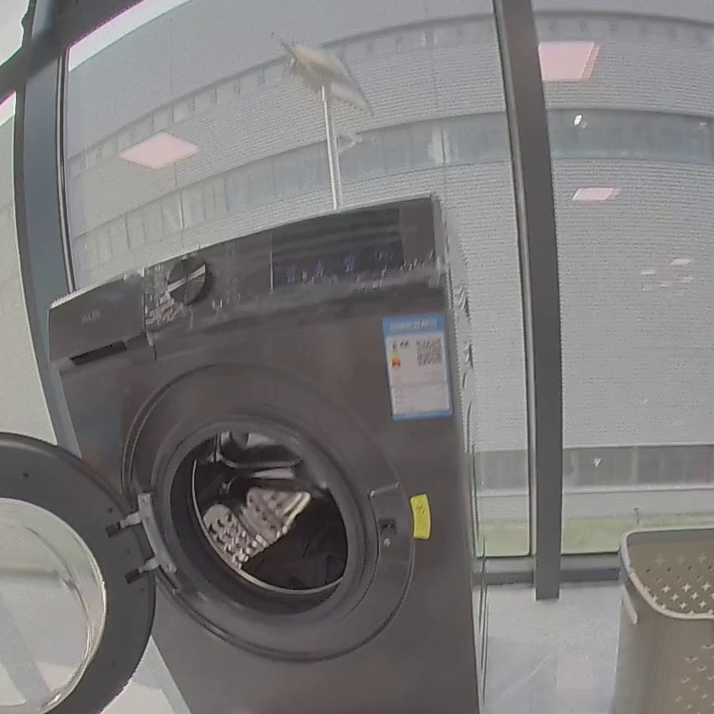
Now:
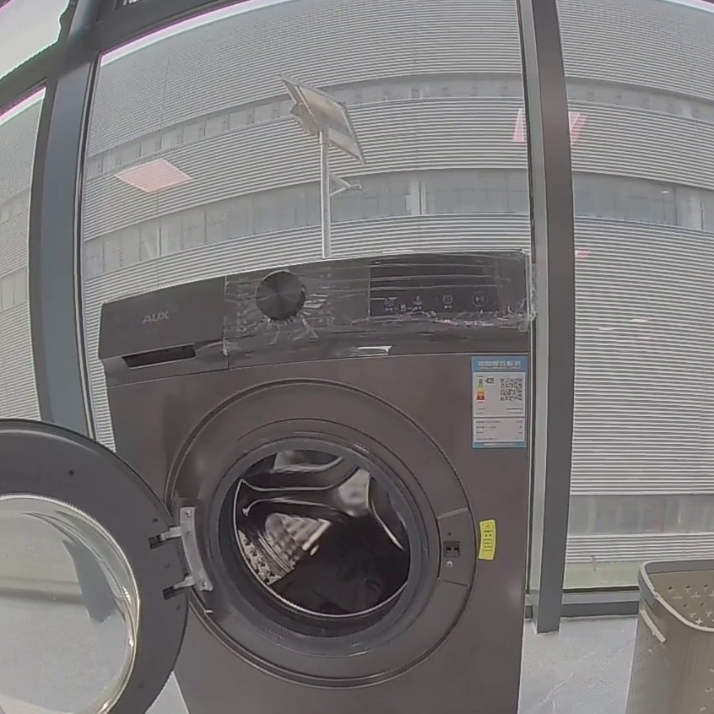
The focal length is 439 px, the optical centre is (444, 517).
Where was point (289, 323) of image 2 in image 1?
[201, 307]
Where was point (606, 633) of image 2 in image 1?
[608, 601]
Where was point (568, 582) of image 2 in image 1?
[570, 546]
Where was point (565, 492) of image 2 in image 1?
[556, 451]
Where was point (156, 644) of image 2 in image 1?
[123, 624]
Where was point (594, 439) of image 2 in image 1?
[592, 394]
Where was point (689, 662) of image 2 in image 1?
[661, 651]
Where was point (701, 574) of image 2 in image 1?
[697, 544]
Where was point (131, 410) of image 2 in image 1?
[85, 405]
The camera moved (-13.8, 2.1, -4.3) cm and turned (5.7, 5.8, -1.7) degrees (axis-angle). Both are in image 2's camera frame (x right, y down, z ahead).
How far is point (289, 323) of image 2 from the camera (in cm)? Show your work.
Match in image 1: (201, 307)
Lens distortion: too large to triangulate
Depth ≈ 48.1 cm
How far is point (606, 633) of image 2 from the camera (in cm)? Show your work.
Match in image 1: (608, 601)
Lens distortion: too large to triangulate
Depth ≈ 117.1 cm
